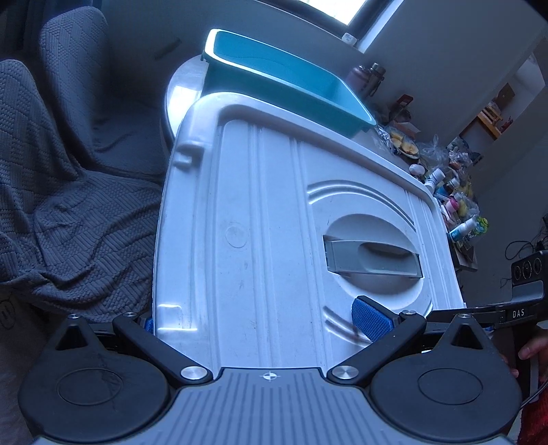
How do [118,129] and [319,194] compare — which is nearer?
[319,194]

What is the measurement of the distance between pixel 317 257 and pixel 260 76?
0.918 ft

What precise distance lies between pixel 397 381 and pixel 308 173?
0.135 metres

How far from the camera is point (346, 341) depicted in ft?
0.408

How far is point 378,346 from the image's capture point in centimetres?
7.3

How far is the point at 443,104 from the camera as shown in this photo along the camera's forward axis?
1.040 m

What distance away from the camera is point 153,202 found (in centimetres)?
66.7

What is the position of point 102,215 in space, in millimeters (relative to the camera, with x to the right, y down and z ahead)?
(-452, -57, 580)

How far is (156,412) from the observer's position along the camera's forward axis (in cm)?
4.3

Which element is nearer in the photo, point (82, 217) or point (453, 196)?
point (82, 217)

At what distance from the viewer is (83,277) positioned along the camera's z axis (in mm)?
480

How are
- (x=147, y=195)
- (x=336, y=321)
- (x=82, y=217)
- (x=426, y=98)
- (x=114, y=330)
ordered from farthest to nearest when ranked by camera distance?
1. (x=426, y=98)
2. (x=147, y=195)
3. (x=82, y=217)
4. (x=336, y=321)
5. (x=114, y=330)

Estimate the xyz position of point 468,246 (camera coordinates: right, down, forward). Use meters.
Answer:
(0.776, 0.041, 0.797)

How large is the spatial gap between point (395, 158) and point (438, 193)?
0.732 feet

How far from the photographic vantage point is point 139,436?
1.40 inches

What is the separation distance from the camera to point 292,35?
0.812 meters

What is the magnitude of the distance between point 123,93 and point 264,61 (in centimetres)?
78.6

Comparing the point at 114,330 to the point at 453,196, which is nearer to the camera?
the point at 114,330

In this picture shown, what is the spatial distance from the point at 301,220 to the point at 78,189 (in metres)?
0.720

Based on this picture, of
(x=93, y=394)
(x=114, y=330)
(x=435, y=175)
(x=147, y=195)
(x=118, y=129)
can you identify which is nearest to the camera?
(x=93, y=394)

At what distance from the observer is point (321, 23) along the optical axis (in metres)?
0.862

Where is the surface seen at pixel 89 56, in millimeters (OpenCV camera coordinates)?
(-598, -591, 521)

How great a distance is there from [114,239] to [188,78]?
46.1cm
